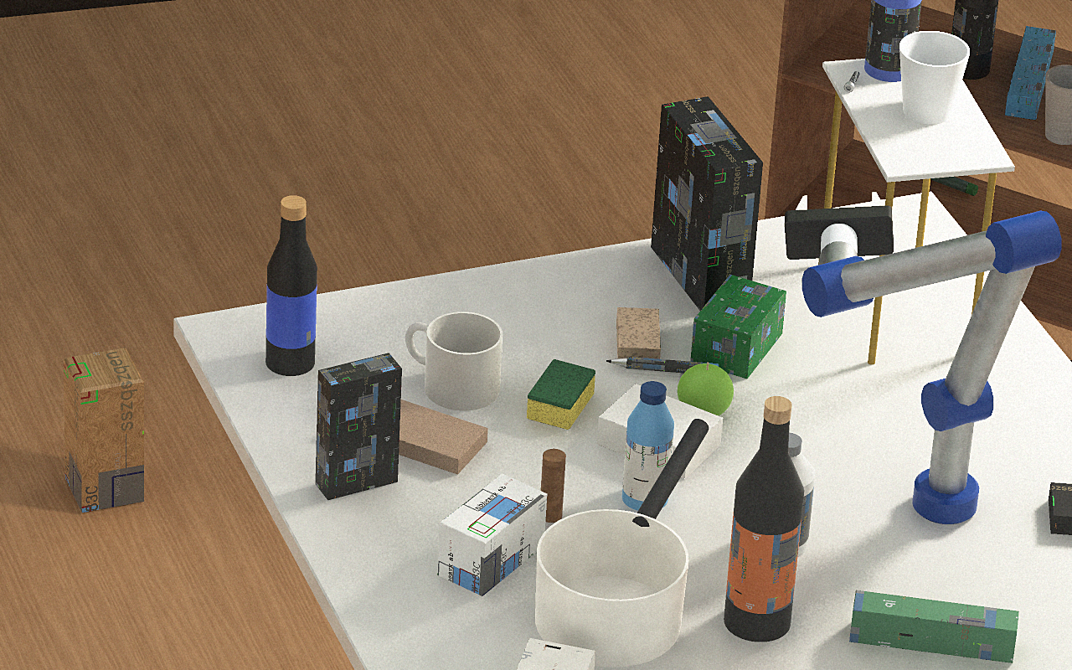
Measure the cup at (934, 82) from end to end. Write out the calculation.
Physical span: about 11.4 cm
Edge pixels: (934, 31), (934, 123)
Apparent span = 123 - 31 = 92 px
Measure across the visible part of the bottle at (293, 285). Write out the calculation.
Physical span: about 5.8 cm
Edge pixels: (267, 285), (316, 286)
Apparent span = sqrt((316 - 267)^2 + (286 - 285)^2) = 49 px
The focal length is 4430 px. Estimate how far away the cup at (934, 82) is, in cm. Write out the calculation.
Depth = focal length * physical span / apparent span = 4430 * 11.4 / 92 = 548.9 cm
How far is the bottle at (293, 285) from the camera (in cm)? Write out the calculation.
Depth = focal length * physical span / apparent span = 4430 * 5.8 / 49 = 524.4 cm
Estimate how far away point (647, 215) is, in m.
7.367
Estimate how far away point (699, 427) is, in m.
5.107
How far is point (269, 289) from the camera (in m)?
5.315
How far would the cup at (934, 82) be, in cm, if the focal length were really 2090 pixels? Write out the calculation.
Depth = focal length * physical span / apparent span = 2090 * 11.4 / 92 = 259.0 cm
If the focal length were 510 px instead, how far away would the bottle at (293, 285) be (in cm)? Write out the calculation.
Depth = focal length * physical span / apparent span = 510 * 5.8 / 49 = 60.4 cm
